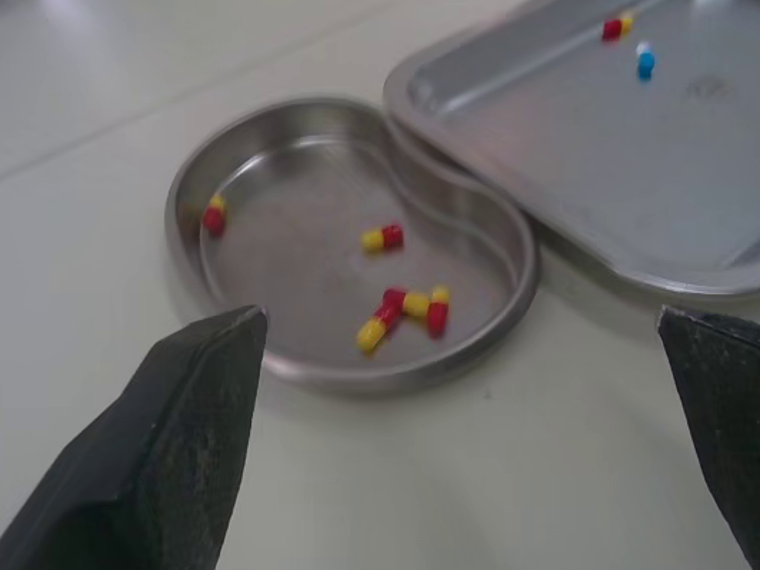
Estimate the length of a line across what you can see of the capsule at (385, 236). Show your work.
Real size ≈ 1.8 cm
Edges: (361, 241), (403, 234)
Size in the image = √((403 - 361)² + (241 - 234)²) = 43 px
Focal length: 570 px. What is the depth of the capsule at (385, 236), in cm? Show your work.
Distance = focal length × real size / size in the image = 570 × 1.8 / 43 = 23.9 cm
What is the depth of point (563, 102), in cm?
30.9
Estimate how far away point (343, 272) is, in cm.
24.0
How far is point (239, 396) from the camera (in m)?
0.086
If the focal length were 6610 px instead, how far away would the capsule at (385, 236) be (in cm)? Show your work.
Distance = focal length × real size / size in the image = 6610 × 1.8 / 43 = 276.7 cm
